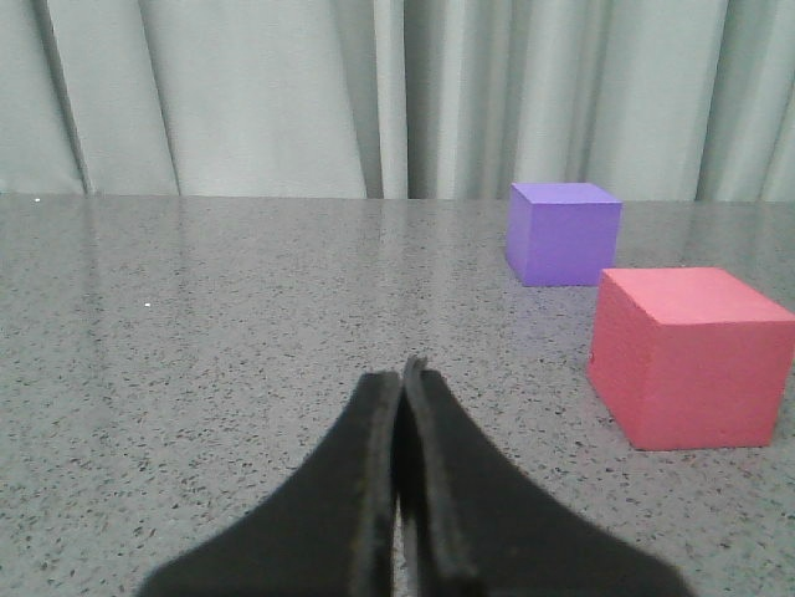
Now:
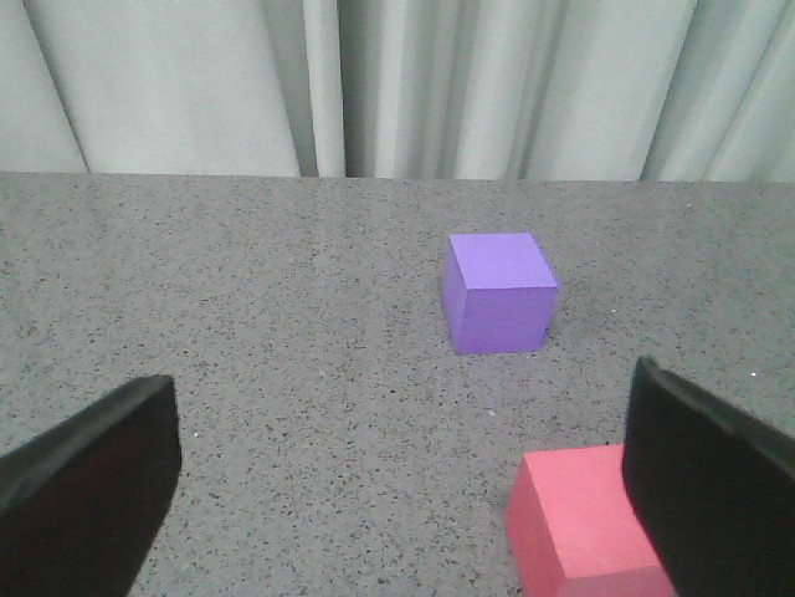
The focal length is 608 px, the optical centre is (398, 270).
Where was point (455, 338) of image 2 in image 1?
[523, 272]
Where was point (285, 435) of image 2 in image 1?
[357, 325]
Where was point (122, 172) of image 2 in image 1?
[209, 196]
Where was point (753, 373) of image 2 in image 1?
out of view
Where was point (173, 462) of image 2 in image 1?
on the gripper
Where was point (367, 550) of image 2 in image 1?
hidden
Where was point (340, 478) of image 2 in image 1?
[414, 349]
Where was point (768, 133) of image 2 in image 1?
out of view
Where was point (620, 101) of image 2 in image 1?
[664, 122]
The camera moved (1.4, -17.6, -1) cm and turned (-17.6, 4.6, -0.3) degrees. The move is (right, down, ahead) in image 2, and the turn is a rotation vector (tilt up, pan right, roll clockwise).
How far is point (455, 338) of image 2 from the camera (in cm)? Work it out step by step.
In image 1: (523, 272)
Lens distortion: small
Corrected for the turn = (523, 272) rotated by (17.6, -4.6, 0.3) degrees = (478, 81)
Parallax in y = 81 − 338 = -257 px
Pixels from centre = 81 − 270 = -189 px
Depth = (focal length × move down − pixels from centre × move ahead) / parallax = (608 × (-17.6) − (-189) × (-1)) / (-257) = (-10700.8 − 189) / (-257) = -10889.8 / (-257) = 42.4 cm
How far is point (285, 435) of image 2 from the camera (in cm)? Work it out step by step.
In image 1: (357, 325)
Lens distortion: small
Corrected for the turn = (357, 325) rotated by (17.6, -4.6, 0.3) degrees = (306, 135)
Parallax in y = 135 − 435 = -300 px
Pixels from centre = 135 − 270 = -135 px
Depth = (focal length × move down − pixels from centre × move ahead) / parallax = (608 × (-17.6) − (-135) × (-1)) / (-300) = (-10700.8 − 135) / (-300) = -10835.8 / (-300) = 36.1 cm
